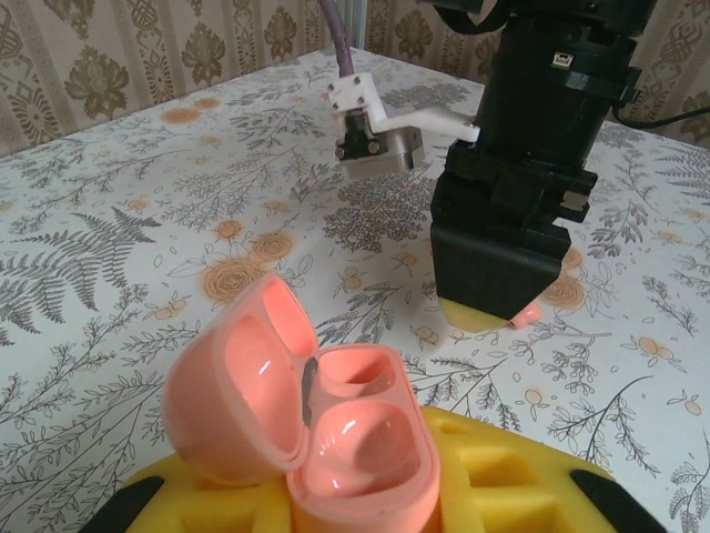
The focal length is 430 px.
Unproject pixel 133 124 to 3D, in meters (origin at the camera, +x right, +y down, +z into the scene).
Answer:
(-0.231, -0.146, 0.439)

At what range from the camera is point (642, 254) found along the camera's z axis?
0.337m

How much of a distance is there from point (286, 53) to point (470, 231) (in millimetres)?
577

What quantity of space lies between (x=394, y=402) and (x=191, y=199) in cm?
31.7

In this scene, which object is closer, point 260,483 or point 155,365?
point 260,483

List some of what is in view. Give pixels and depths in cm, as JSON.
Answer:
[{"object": "case", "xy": [334, 412], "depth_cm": 7.7}]

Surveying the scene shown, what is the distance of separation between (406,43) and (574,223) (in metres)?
0.481

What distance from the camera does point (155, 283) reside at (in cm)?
27.9

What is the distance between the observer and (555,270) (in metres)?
0.188

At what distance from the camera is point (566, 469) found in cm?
6.4

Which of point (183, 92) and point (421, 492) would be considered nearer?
point (421, 492)

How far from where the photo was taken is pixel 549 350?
26.1cm

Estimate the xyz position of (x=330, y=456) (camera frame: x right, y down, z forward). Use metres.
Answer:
(-0.005, 0.031, 0.070)

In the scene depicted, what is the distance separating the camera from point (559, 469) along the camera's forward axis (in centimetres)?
6.4

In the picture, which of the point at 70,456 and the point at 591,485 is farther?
the point at 70,456

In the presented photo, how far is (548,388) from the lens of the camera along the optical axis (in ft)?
0.791

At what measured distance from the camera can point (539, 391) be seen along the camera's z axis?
0.239 meters

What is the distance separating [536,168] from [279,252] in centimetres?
18.8
